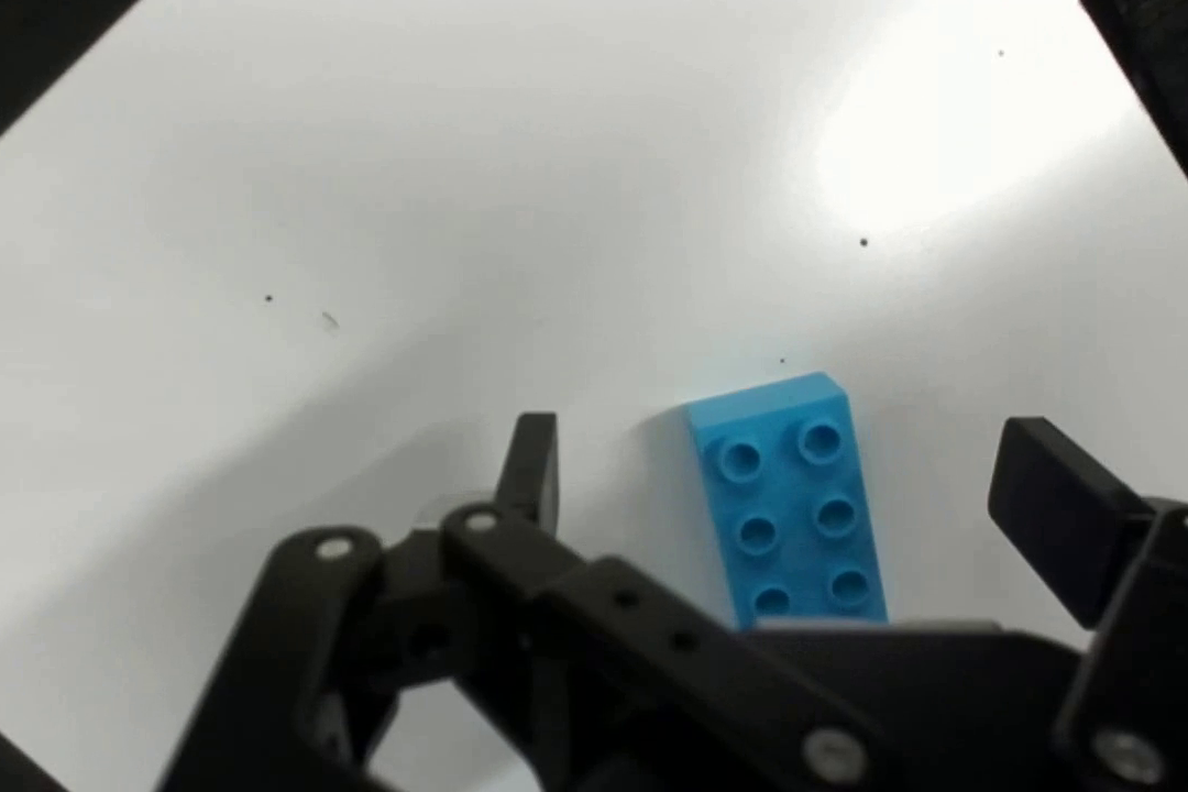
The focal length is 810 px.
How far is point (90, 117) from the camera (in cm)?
17.9
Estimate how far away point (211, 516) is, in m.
0.195
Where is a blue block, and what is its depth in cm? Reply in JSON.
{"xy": [793, 505], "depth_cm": 17.6}
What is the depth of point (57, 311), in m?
0.186
